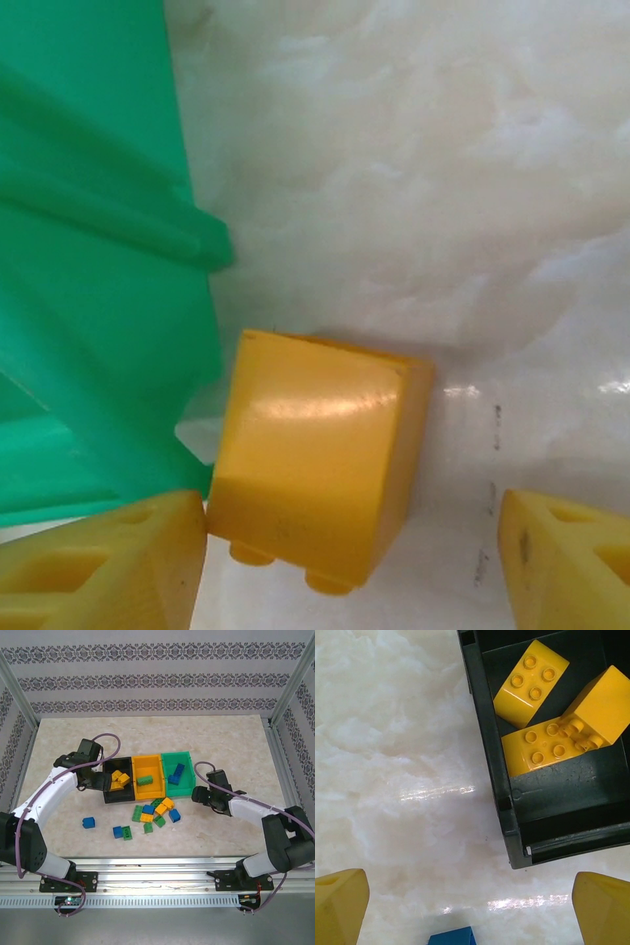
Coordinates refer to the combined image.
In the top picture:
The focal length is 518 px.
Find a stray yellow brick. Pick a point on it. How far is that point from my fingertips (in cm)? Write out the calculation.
Where the fingertips would meet: at (352, 515), depth ≈ 9.3 cm
Stray yellow brick: at (317, 459), depth ≈ 8.8 cm
Forward = object depth − fingertip depth = 8.8 − 9.3 = -0.5 cm
Right of the fingertips ≈ -0.6 cm
Down from the fingertips ≈ -1.1 cm
Total distance = √(forward² + right² + down²) = √((-0.5)² + (-0.6)² + (-1.1)²) = 1.3 cm
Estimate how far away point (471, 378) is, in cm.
11.3
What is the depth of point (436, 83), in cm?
12.0
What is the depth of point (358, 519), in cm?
8.6
